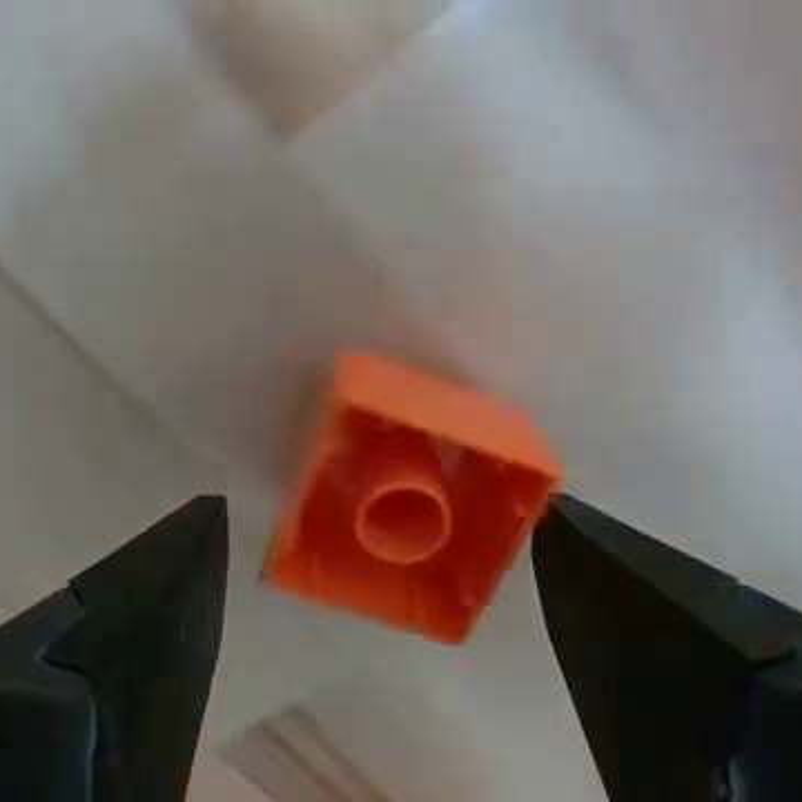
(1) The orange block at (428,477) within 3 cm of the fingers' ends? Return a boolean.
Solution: true
